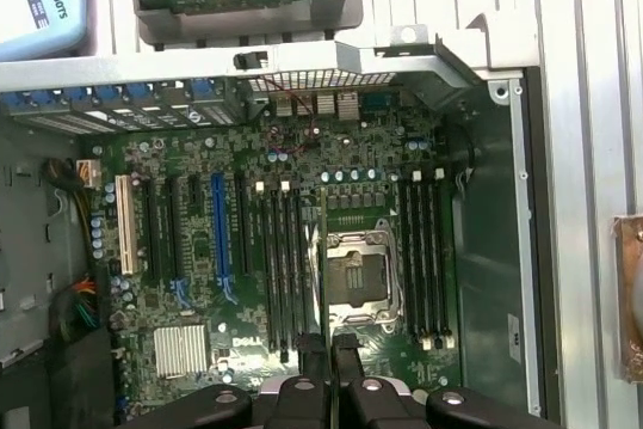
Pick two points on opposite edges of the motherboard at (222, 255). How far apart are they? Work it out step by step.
Physical size ≈ 31.8 cm
Edges: (98, 267), (452, 235)
Size in pixels = √((452 - 98)² + (267 - 235)²) = 355 px
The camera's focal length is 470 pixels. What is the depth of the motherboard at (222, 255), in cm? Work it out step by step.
Depth = focal length · physical size / size in pixels = 470 · 31.8 / 355 = 42.1 cm
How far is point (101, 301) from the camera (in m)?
0.40
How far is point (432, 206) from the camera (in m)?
0.42
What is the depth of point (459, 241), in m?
0.42
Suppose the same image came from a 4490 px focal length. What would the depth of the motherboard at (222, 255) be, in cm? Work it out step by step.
Depth = focal length · physical size / size in pixels = 4490 · 31.8 / 355 = 402.2 cm
